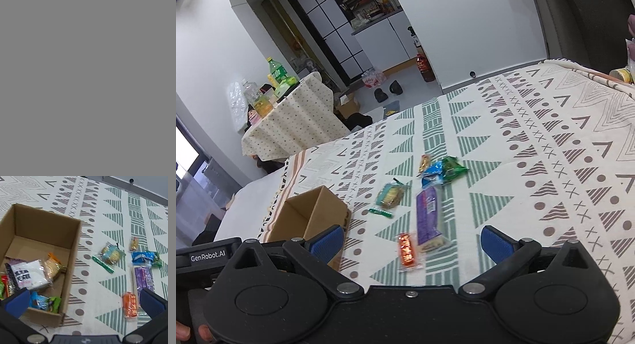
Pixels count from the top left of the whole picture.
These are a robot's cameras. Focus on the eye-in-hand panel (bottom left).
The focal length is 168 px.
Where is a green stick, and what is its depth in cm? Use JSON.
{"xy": [102, 264], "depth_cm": 40.7}
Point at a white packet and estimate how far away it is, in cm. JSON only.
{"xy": [28, 275], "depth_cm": 27.2}
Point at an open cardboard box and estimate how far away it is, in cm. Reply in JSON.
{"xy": [40, 225], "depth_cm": 35.7}
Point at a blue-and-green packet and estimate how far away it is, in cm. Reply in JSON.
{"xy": [145, 257], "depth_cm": 43.1}
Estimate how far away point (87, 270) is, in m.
0.385
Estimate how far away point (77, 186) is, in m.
0.600
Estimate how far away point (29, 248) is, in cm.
37.1
